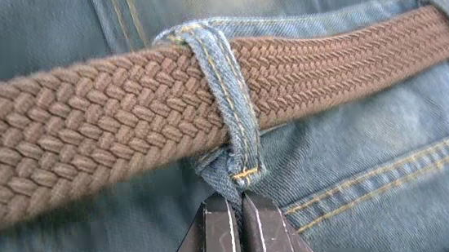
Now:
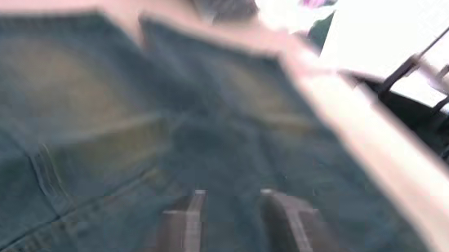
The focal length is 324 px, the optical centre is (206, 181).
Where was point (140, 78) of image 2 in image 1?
out of view
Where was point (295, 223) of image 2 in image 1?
on the gripper
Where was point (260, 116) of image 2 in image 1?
out of view
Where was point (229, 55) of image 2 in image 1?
out of view
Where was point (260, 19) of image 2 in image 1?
out of view
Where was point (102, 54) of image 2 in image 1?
out of view
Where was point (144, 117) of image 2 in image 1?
out of view
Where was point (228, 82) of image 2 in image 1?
out of view
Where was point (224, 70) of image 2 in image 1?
out of view
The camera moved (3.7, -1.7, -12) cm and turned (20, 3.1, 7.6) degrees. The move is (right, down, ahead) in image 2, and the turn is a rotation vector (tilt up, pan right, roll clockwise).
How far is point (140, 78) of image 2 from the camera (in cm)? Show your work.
In image 1: out of view, so can't triangulate
Estimated depth ≈ 34.3 cm
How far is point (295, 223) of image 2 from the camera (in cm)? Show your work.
In image 1: it moves with the camera, so can't triangulate
Estimated depth ≈ 7.6 cm
